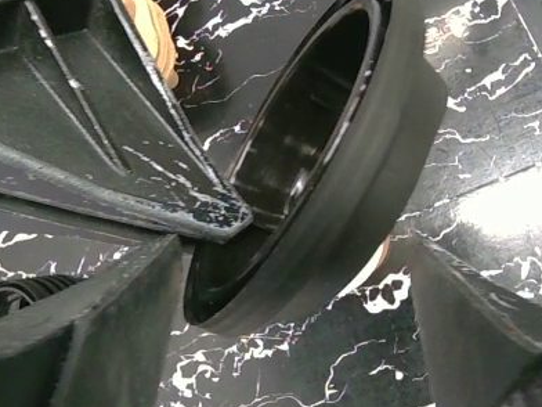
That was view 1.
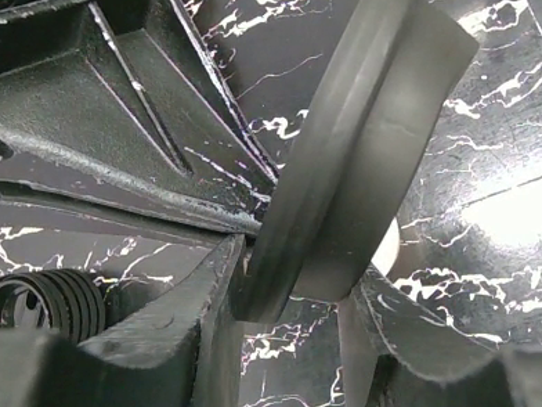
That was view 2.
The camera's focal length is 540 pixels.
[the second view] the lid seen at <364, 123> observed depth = 9.7 centimeters
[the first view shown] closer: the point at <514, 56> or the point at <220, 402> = the point at <514, 56>
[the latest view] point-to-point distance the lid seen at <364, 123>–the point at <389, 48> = 1.4 centimeters
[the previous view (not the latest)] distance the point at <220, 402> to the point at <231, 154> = 21.9 centimeters
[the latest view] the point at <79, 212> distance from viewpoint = 14.1 centimeters
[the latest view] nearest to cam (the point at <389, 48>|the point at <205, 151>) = the point at <389, 48>
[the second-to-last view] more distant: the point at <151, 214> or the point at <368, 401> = the point at <368, 401>
